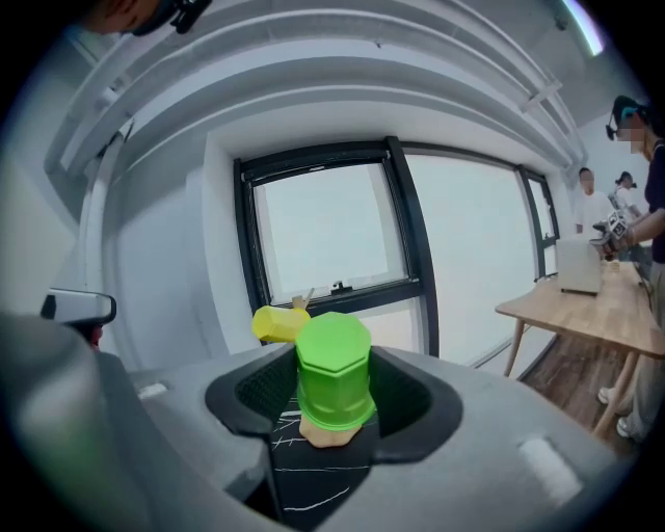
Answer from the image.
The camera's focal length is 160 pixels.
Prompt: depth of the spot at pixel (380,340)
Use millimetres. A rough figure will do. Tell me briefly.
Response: Roughly 861 mm.

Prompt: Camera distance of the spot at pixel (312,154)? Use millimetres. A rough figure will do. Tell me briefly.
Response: Maybe 779 mm.

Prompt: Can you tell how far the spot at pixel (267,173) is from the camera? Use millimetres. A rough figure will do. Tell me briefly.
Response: Looks like 742 mm.

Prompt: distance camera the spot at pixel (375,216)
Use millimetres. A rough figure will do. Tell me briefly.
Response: I'd say 876 mm.

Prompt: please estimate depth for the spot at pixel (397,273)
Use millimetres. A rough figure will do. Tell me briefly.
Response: Roughly 892 mm from the viewpoint.

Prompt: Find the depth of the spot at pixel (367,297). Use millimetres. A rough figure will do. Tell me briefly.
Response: Looks like 800 mm.

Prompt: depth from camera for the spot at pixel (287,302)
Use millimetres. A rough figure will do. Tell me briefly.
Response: Around 834 mm.

